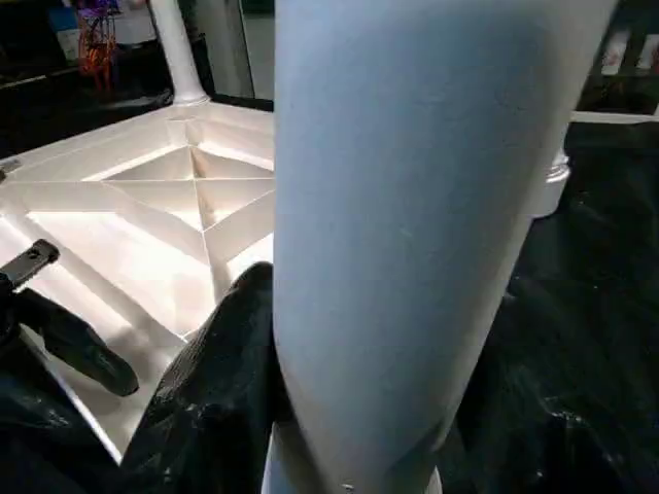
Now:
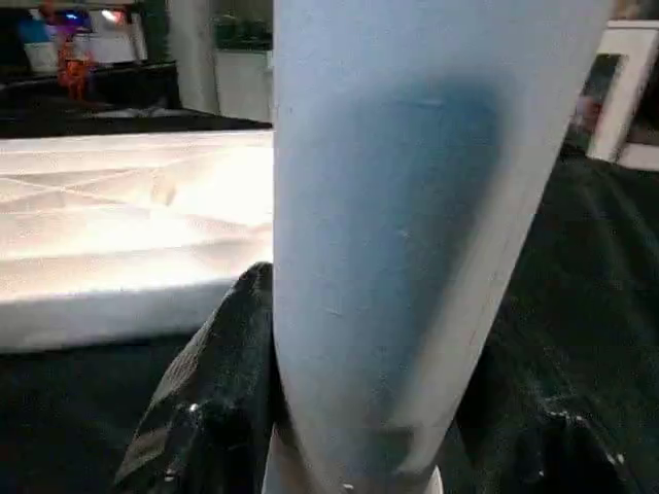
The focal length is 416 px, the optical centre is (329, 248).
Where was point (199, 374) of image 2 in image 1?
on the gripper
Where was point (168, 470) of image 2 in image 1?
on the gripper
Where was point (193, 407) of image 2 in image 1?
on the gripper
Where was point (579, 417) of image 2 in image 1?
on the gripper
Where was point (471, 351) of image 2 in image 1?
on the gripper
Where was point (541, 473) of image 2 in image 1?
on the gripper
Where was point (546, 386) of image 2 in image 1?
on the gripper
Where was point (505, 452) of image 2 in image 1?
on the gripper
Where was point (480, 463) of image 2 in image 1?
on the gripper
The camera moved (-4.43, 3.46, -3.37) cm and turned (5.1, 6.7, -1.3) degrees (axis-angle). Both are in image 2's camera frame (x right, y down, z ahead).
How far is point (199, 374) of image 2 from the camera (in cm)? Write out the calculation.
Match in image 1: it moves with the camera, so can't triangulate
Depth by eye ≈ 6.1 cm
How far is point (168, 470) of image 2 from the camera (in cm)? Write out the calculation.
Match in image 1: it moves with the camera, so can't triangulate
Depth by eye ≈ 5.0 cm
